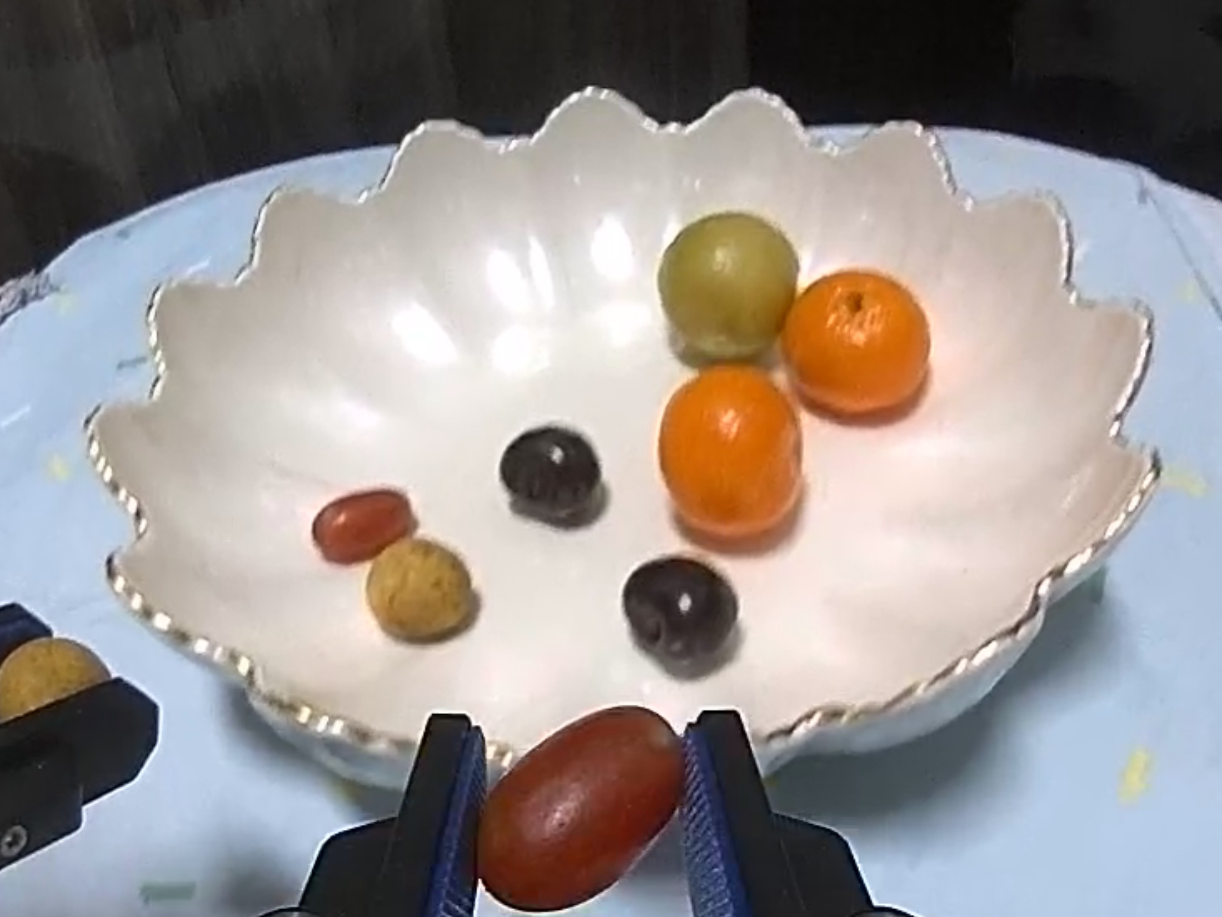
**Question:** Check whether the brown fruit at x=587, y=794 measures more than 2.8 cm from side to side.
**Answer:** no

**Question:** How big is the brown fruit at x=587, y=794 along its longest side? No need to be exact.
**Answer:** around 3 cm

**Question:** Using depth, how far is the white scalloped bowl at x=394, y=335 from the brown fruit at x=587, y=794? No need to be exact.
**Answer:** around 27 cm

